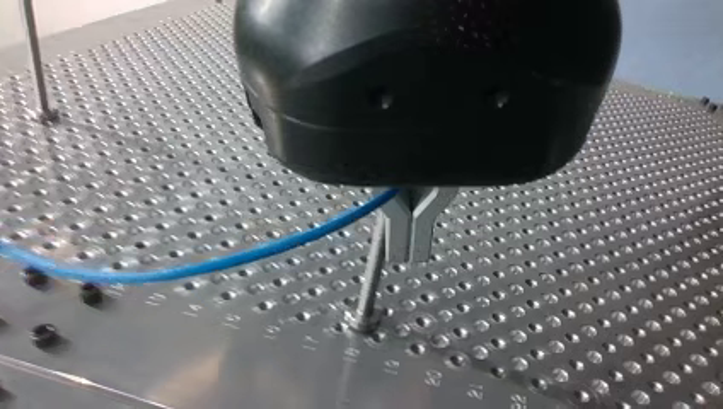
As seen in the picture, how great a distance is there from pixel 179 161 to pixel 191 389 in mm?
206

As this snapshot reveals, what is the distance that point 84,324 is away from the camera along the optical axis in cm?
23.3

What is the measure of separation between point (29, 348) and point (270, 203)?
16.4cm

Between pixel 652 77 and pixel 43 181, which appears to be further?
pixel 652 77

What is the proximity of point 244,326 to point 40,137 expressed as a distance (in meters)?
0.238

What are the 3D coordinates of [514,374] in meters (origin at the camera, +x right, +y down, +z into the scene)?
(0.071, 0.074, 0.251)

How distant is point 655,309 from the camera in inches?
12.41

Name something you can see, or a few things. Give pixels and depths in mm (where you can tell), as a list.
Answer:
- thin post (369, 285): 251 mm
- blue cable (256, 251)

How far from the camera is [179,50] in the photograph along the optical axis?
1.875ft

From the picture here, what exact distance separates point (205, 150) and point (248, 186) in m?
0.058

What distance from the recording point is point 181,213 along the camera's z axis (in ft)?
1.051

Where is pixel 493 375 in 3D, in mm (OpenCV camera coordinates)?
(60, 74, 248)

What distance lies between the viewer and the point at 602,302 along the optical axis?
315 millimetres

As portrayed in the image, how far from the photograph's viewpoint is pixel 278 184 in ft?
1.220

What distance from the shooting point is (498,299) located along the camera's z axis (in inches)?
11.79

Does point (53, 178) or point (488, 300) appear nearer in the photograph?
point (488, 300)

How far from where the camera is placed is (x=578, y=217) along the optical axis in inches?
15.71

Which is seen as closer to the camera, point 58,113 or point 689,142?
point 58,113
